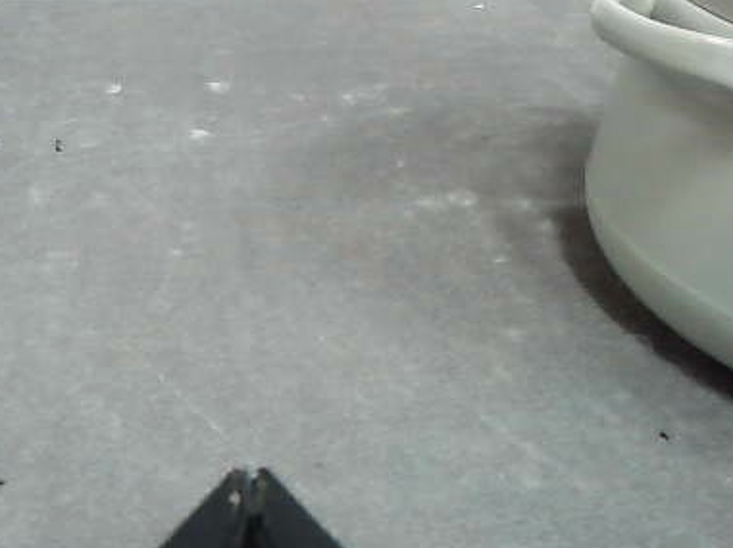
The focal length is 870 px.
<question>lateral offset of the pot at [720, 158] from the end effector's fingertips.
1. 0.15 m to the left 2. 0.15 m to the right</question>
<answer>2</answer>
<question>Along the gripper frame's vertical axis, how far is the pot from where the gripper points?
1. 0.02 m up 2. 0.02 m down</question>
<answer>1</answer>
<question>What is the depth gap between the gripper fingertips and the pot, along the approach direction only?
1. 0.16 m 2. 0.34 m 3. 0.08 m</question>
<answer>1</answer>
